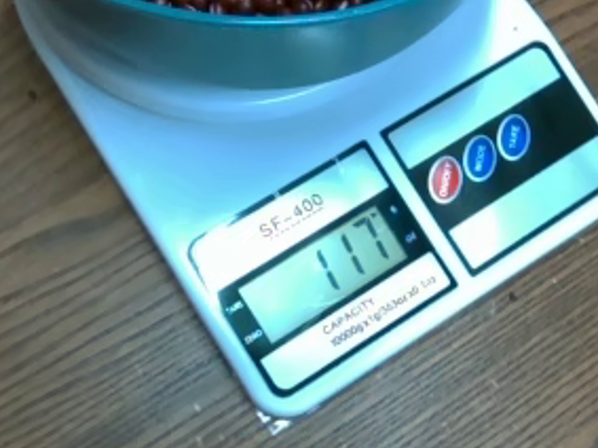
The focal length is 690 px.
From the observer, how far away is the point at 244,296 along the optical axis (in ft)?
0.69

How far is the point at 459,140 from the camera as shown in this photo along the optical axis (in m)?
0.23

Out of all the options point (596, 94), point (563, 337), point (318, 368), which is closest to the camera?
point (318, 368)

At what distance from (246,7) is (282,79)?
0.090ft

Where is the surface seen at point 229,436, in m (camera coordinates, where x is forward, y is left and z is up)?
(0.215, 0.022, -0.068)

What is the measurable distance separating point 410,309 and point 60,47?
137mm

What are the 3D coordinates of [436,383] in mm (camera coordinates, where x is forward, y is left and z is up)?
(224, -46, -53)

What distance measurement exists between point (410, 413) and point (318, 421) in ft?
0.10

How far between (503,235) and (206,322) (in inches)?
3.95

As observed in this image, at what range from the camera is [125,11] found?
14.6 cm

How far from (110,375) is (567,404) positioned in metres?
0.15

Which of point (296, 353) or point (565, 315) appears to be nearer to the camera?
point (296, 353)

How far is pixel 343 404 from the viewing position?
22.0 centimetres

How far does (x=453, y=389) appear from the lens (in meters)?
0.22

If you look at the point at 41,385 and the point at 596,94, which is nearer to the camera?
the point at 41,385

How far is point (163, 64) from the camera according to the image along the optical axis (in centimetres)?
18.0

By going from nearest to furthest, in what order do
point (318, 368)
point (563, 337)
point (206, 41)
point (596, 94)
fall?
1. point (206, 41)
2. point (318, 368)
3. point (563, 337)
4. point (596, 94)

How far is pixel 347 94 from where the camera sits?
9.01 inches

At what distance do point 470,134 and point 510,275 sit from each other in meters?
0.05

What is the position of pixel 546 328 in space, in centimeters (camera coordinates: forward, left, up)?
(23.2, -8.5, -3.6)

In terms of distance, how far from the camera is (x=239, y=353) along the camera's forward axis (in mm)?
207

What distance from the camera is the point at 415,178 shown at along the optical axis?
0.23 metres

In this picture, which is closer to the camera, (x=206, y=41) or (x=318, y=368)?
(x=206, y=41)
